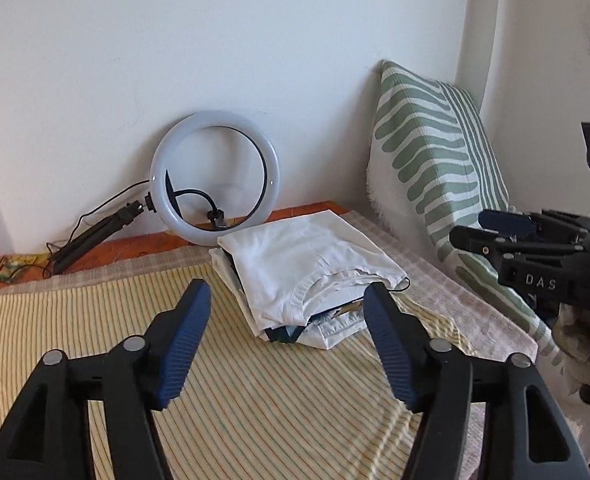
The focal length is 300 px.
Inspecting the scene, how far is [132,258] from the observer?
46.5 cm

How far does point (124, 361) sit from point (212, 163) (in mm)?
524

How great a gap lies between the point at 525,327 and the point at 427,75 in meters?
0.800

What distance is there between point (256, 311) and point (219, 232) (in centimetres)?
24.1

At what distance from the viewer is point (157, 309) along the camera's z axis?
384 mm

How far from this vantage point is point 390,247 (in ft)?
2.092

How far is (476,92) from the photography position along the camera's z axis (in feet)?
2.929

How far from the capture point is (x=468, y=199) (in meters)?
0.738

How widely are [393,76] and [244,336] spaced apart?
2.257 feet

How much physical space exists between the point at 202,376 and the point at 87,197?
1.224ft

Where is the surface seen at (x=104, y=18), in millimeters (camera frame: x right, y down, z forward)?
(-295, -334, 285)

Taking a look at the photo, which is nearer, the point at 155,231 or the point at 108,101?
the point at 108,101

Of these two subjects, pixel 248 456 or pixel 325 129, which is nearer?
pixel 248 456

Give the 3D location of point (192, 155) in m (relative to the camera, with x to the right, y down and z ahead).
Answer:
(-0.191, -0.155, 0.510)

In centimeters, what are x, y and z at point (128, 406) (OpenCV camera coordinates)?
(-3.9, 4.1, 5.4)

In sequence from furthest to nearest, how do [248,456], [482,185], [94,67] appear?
1. [482,185]
2. [94,67]
3. [248,456]

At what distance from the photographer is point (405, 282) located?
1.486 ft

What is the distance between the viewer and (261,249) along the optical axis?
43.0cm

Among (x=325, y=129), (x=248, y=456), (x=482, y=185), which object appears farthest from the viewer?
(x=482, y=185)

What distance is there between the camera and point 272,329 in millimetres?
345

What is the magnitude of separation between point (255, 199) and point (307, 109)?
23.4 cm

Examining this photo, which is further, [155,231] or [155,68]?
[155,231]

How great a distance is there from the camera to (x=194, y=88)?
0.448 metres
